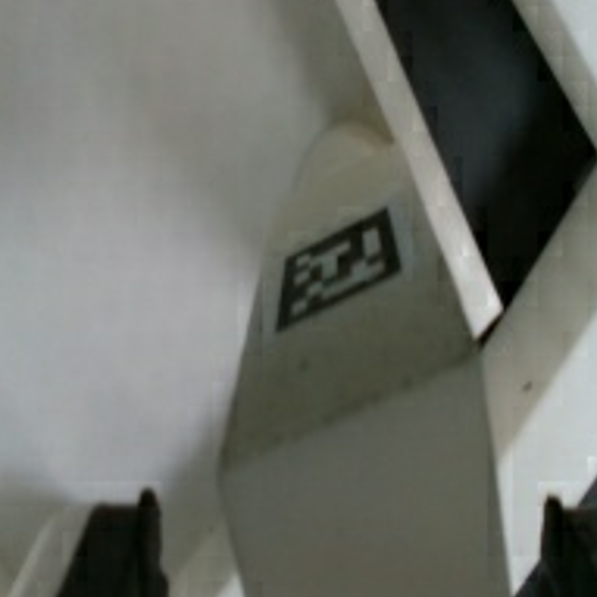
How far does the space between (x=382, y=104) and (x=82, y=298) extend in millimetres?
95

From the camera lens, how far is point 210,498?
0.538ft

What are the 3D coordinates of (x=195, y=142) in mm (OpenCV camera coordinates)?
(-29, -25, 140)

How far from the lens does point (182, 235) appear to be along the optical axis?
14.6 cm

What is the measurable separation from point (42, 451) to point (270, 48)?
10.5 cm

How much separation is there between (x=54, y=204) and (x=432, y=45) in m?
0.110

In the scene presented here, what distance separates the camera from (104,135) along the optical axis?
0.141 meters

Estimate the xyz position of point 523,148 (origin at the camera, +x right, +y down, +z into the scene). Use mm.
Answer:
(62, -23, 134)

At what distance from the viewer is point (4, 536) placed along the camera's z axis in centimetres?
17.2

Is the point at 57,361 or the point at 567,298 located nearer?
the point at 567,298

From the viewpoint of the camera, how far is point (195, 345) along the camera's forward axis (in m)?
0.153

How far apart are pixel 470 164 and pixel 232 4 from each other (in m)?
0.070

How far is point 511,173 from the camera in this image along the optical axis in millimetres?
136

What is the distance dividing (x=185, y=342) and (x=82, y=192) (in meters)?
0.038

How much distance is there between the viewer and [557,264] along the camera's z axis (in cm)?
13.3

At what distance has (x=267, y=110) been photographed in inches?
5.39

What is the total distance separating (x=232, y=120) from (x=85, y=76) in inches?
1.60

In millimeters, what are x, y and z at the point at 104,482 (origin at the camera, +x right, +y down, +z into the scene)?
(-63, 34, 165)

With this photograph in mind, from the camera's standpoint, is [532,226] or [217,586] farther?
[217,586]

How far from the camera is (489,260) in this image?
14.1cm

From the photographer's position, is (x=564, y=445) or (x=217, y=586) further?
(x=217, y=586)
